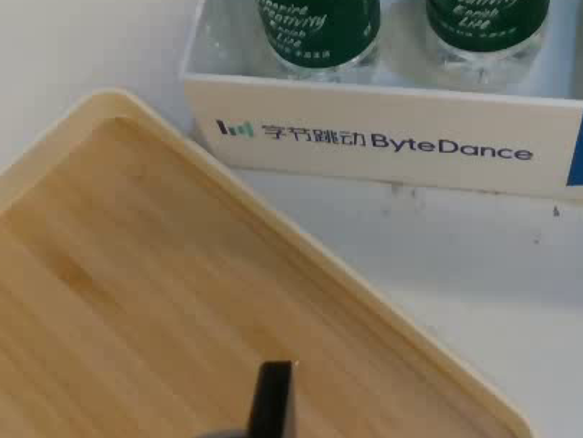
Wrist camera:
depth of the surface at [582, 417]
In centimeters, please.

37.6cm

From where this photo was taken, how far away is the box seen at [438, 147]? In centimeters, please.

40.7cm

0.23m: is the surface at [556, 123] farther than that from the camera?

yep

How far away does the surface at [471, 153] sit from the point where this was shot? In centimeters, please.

40.6cm

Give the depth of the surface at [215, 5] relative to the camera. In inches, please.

16.8in

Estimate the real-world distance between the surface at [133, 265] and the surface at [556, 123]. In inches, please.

8.6in

